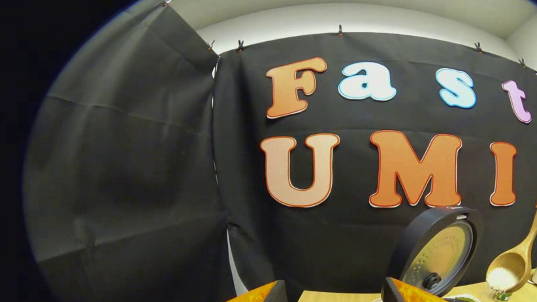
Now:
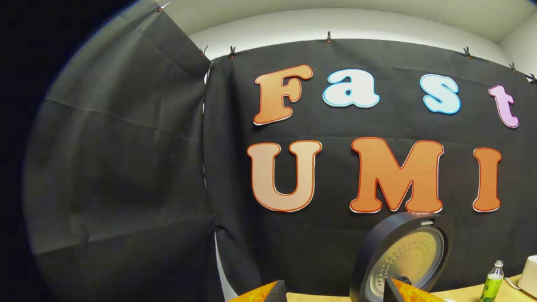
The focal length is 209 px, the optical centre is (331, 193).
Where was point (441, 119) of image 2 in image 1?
[458, 113]
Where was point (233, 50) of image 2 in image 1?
[241, 43]
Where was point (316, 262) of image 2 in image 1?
[334, 259]
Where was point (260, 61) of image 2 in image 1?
[271, 55]
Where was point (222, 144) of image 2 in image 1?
[233, 139]
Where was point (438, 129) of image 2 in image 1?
[455, 123]
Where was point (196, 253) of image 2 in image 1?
[209, 252]
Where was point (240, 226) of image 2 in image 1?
[253, 223]
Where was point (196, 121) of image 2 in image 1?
[206, 116]
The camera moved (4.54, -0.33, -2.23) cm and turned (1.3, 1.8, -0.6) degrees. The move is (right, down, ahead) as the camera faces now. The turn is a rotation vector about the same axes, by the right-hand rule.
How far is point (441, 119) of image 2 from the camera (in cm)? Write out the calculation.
Match in image 1: (458, 113)
Lens distortion: too large to triangulate
Depth by eye ≈ 73.7 cm
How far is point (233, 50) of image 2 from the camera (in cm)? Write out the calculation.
Match in image 1: (241, 43)
Lens distortion: too large to triangulate
Depth by eye ≈ 82.2 cm
